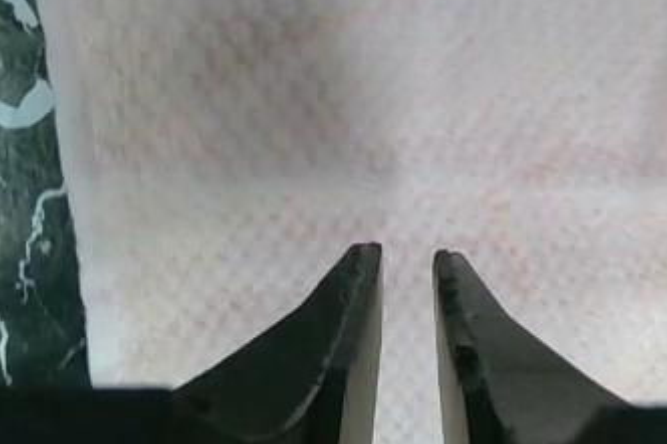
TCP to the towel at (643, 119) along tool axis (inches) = 2.0
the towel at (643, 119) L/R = right
